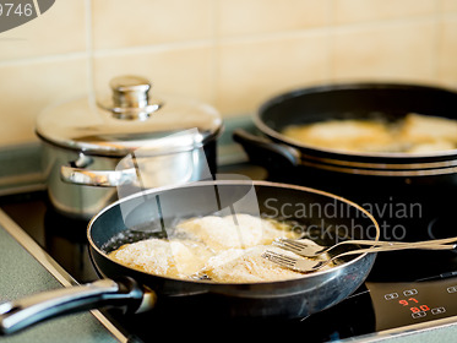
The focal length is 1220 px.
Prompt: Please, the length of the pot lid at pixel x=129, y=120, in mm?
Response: ~195 mm

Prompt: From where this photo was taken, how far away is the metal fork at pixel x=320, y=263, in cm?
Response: ~114 cm

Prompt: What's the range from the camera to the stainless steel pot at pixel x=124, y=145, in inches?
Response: ~49 in

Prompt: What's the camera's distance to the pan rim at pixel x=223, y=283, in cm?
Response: ~105 cm

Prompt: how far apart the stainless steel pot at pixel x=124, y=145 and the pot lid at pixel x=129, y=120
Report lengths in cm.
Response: ~5 cm

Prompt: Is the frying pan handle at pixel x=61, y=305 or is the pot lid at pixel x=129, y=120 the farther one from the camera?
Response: The pot lid

